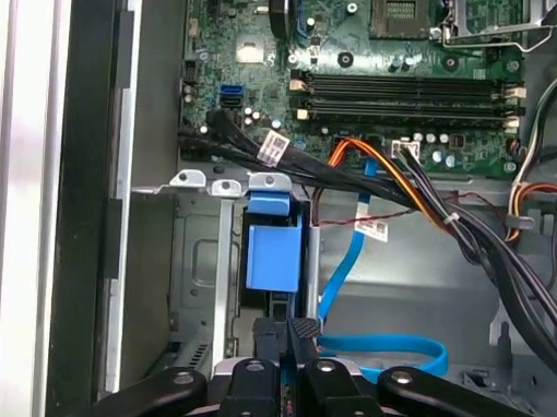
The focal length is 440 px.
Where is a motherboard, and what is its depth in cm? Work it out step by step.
Location: (321, 37)
Opposite edges: (187, 28), (521, 41)
Apparent size = √((521 - 187)² + (41 - 28)²) = 334 px
Physical size ≈ 23.7 cm
Distance from the camera = focal length × physical size / apparent size = 440 × 23.7 / 334 = 31.2 cm
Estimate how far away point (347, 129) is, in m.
0.310
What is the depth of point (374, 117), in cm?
28.7
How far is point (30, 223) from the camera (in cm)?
35.3
